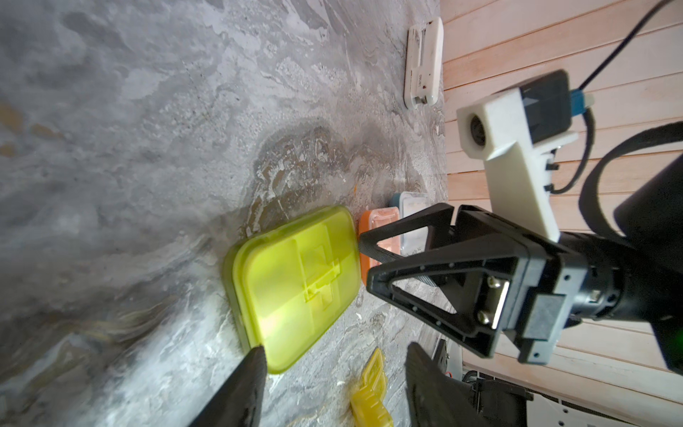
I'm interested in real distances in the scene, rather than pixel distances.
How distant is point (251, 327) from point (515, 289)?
0.131 metres

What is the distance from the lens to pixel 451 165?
1.990 ft

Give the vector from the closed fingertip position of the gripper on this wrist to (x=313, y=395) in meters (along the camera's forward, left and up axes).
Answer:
(0.082, 0.016, -0.072)

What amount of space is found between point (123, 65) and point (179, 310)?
0.092 metres

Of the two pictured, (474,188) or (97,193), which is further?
(474,188)

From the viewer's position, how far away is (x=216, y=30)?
115 mm

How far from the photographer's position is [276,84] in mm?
144

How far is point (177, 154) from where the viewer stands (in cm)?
10.2

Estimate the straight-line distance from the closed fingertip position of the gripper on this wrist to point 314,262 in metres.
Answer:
0.056

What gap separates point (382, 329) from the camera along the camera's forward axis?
0.271 m

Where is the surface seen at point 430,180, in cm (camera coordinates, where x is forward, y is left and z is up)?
(42.3, -16.8, 6.2)

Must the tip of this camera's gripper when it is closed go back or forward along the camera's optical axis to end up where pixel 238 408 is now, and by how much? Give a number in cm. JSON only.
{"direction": "back", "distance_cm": 2.8}

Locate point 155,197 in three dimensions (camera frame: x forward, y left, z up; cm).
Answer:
(9.6, 7.2, 0.8)

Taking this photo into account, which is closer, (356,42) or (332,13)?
(332,13)

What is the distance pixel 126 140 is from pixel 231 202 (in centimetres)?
4.6

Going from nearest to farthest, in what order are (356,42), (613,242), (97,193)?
(97,193) < (613,242) < (356,42)

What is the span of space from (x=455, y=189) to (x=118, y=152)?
0.661m

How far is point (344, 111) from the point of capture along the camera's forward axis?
0.669 feet

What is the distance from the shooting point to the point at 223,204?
11.9cm

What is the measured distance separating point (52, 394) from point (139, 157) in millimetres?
77

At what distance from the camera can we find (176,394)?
103 millimetres

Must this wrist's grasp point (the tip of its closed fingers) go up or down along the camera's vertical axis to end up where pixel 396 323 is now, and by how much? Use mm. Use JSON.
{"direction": "down", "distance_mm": 77}

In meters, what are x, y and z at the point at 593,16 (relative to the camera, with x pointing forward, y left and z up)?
(0.417, -0.451, 0.329)

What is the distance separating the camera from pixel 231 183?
122 millimetres

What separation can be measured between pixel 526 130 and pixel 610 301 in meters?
0.117

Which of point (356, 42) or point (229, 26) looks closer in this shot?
point (229, 26)

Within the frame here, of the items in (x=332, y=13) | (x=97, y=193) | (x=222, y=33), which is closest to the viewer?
(x=97, y=193)
